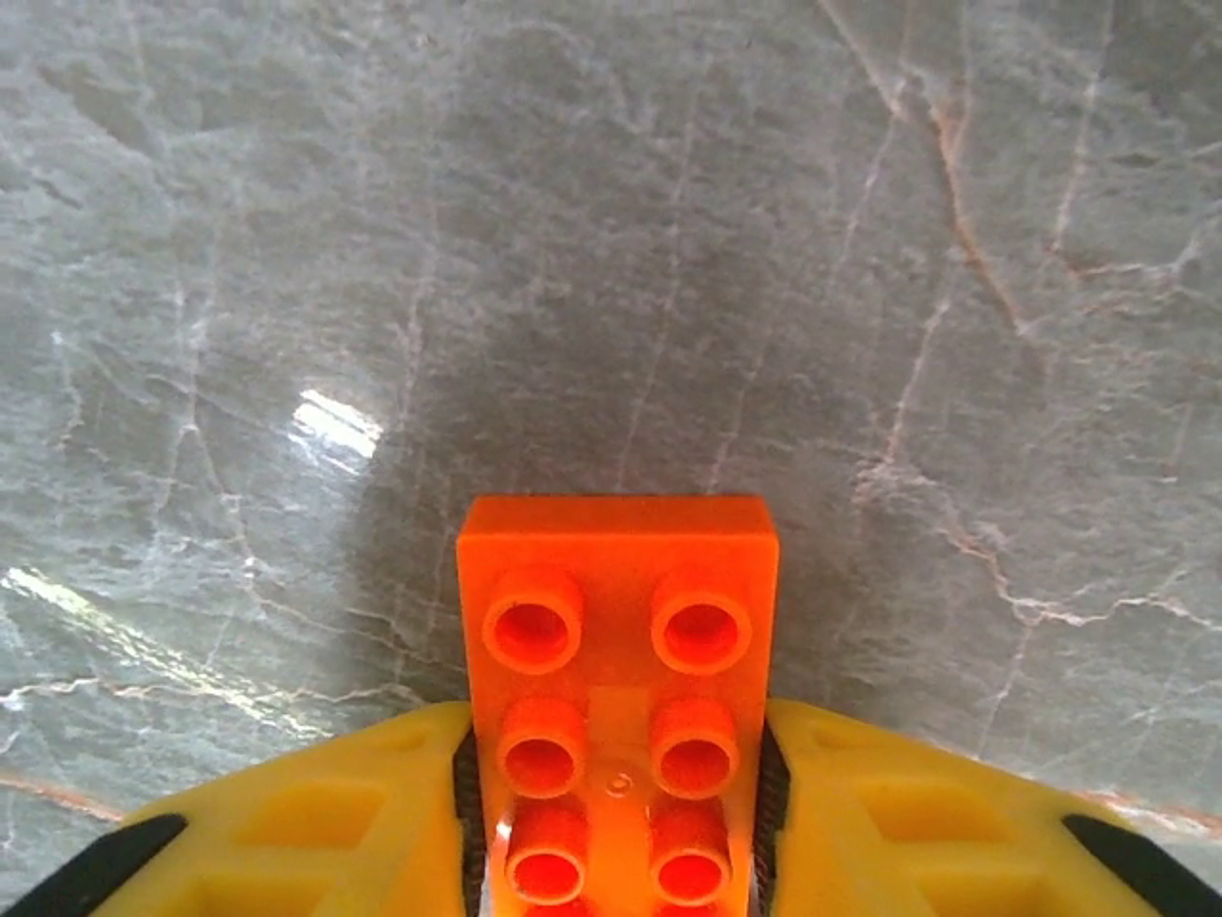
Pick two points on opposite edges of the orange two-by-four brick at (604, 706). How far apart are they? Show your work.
Actual span: about 3.1 cm
Edges: (474, 706), (764, 706)
Span in the image = 764 - 474 = 290 px
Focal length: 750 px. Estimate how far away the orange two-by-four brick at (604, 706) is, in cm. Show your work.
Depth = focal length * actual span / span in the image = 750 * 3.1 / 290 = 8.0 cm
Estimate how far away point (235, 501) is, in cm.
8.2
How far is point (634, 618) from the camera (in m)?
0.075
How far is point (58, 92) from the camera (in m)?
0.067
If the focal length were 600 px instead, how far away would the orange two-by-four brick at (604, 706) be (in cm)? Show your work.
Depth = focal length * actual span / span in the image = 600 * 3.1 / 290 = 6.4 cm
